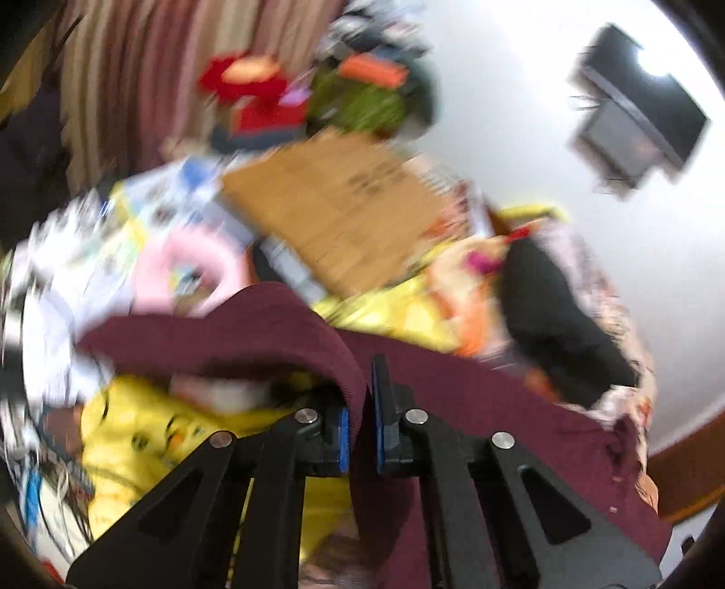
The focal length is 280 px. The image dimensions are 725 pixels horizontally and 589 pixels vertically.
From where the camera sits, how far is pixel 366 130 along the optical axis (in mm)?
1244

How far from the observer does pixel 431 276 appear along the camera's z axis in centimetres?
38.9

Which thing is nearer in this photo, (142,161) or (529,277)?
(529,277)

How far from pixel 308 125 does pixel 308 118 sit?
42mm

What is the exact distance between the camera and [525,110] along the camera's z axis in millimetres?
1034

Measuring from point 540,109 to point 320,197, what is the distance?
1340 mm

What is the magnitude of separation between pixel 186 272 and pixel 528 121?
157.3 cm

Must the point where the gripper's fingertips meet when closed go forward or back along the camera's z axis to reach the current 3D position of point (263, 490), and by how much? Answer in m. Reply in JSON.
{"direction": "back", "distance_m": 0.082}

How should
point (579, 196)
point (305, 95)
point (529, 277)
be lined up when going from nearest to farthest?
point (529, 277), point (305, 95), point (579, 196)

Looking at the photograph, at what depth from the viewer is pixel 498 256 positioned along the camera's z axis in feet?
1.68

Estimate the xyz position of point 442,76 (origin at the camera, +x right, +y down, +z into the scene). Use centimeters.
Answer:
(45.4, -123.4, 120.1)

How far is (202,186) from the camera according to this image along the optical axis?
478mm

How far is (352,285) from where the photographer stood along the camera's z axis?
40.3cm

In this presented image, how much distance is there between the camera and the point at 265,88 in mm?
620

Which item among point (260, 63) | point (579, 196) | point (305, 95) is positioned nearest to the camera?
point (260, 63)

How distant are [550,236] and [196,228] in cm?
74.5

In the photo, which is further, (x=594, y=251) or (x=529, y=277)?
(x=594, y=251)

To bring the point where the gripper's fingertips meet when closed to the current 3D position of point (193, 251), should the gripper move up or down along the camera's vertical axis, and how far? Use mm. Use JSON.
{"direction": "up", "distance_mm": 100}

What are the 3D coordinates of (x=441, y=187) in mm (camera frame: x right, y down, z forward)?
(269, -358, 887)

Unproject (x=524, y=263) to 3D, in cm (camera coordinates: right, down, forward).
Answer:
(23.5, -4.1, 35.7)

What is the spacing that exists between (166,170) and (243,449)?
685mm

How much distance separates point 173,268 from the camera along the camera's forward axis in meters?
0.37

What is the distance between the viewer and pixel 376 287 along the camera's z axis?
41.9cm

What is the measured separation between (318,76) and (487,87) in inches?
35.72

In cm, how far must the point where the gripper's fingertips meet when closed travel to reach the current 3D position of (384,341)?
8.9

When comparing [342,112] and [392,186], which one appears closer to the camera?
[392,186]

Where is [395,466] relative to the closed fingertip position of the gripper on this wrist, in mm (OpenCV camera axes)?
(9, 14, -64)
